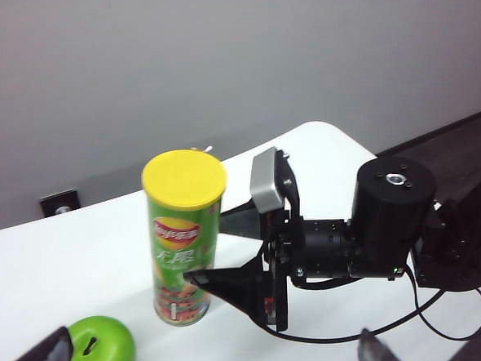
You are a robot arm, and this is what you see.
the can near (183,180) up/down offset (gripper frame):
down 6.1 cm
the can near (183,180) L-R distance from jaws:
left 4.8 cm
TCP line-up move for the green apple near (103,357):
left 12.3 cm, down 21.4 cm
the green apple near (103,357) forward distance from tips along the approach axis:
15.7 cm
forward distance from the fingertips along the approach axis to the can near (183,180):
21.1 cm
